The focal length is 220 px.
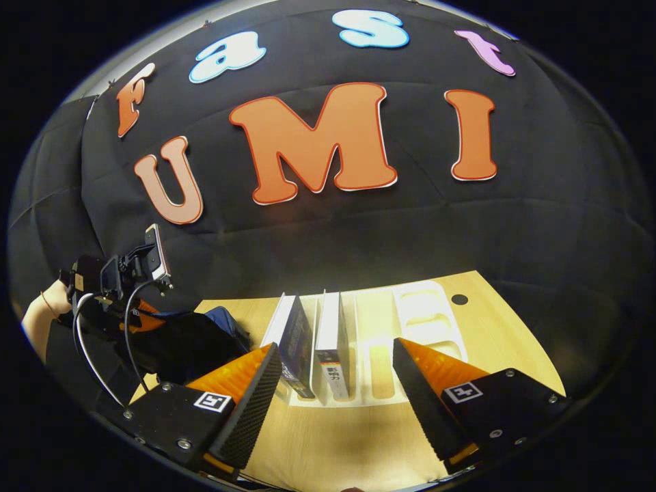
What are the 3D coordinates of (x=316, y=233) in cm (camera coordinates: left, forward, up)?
(3.1, 61.2, 4.0)

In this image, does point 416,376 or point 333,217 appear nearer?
point 416,376

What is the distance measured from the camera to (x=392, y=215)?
0.572 m

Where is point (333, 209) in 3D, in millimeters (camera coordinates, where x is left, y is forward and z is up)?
(-15, 566, 108)

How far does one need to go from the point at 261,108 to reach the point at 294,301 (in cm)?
49.2

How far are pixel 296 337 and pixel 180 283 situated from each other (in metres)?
0.672

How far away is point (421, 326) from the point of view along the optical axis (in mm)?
365

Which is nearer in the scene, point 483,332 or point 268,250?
point 483,332

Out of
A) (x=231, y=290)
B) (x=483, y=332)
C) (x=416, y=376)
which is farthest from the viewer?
(x=231, y=290)

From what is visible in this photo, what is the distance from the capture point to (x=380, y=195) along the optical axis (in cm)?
53.9

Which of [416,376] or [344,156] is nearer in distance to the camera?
[416,376]

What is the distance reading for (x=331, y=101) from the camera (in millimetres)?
399

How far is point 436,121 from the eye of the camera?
410mm

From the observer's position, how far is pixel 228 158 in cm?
48.0

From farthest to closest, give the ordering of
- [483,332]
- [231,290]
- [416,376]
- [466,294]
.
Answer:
[231,290]
[466,294]
[483,332]
[416,376]

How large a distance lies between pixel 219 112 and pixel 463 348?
77.5 centimetres

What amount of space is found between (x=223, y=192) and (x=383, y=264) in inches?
21.07

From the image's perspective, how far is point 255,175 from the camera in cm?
51.1

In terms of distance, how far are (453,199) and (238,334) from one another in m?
0.717

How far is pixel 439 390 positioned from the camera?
0.228 feet

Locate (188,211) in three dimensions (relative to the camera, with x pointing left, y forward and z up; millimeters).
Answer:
(423, 568, 122)

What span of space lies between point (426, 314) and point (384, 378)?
7.99 inches

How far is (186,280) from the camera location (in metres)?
0.738
